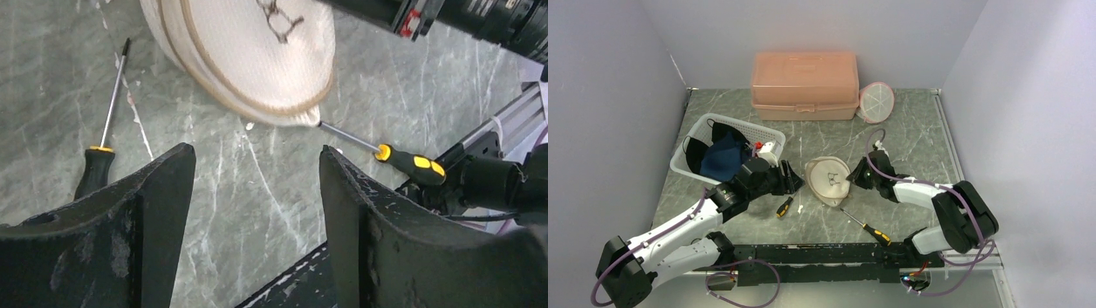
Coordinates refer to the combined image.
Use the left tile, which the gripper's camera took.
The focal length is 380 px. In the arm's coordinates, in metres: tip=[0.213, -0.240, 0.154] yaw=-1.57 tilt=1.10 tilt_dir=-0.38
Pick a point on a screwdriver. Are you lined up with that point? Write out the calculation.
Screwdriver: pixel (94, 166)
Where the gripper would land if lowered straight down: (142, 145)
Error right in the image ≈ -0.033 m
Error up in the image ≈ -0.012 m
Image right, in the arm's axes = (cos(yaw), sin(yaw)) = (cos(-1.57), sin(-1.57)) = (0.001, -1.000)
Image up, in the arm's axes = (-sin(yaw), cos(yaw)) = (1.000, 0.001)
Move = error right × image right + error up × image up = -0.033 × (0.001, -1.000) + (-0.012) × (1.000, 0.001) = (-0.012, 0.033) m
Target = tip + move = (0.213, -0.240) + (-0.012, 0.033) = (0.201, -0.207) m
Distance to move = √((-0.012)² + 0.033²) = 0.035 m
Lined up (within 0.02 m)? 0.035 ≥ 0.02, so no
